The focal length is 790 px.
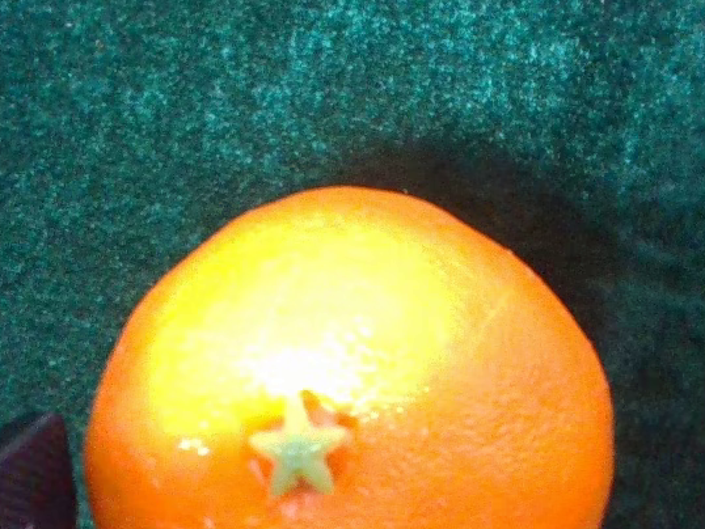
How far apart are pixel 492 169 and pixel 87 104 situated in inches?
3.14

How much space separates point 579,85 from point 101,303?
99mm

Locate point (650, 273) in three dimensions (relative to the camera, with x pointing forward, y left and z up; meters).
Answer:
(0.142, -0.053, -0.002)

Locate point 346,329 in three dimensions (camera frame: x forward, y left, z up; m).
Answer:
(0.094, 0.001, -0.008)

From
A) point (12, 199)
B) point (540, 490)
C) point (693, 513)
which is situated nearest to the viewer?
point (540, 490)

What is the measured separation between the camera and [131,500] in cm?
9.8

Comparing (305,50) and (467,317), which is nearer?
(467,317)

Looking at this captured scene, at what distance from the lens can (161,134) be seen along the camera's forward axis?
0.509 feet

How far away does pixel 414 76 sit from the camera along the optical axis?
15.1 centimetres

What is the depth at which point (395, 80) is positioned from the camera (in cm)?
15.2

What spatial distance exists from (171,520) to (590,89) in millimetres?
104

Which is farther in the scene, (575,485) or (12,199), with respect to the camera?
(12,199)

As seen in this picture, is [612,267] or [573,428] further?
[612,267]

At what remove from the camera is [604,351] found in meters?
0.142

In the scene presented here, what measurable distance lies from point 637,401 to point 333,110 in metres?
0.077

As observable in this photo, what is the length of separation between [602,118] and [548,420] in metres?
0.071

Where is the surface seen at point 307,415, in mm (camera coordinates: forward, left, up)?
(91, 5, -17)

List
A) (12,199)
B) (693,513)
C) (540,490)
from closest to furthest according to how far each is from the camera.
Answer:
(540,490) < (693,513) < (12,199)

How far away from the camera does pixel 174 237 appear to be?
0.153 m

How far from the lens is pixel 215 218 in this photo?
0.499 feet

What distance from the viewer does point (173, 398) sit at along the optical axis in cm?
9.6

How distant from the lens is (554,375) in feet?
0.324

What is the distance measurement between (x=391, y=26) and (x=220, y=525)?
0.099 metres
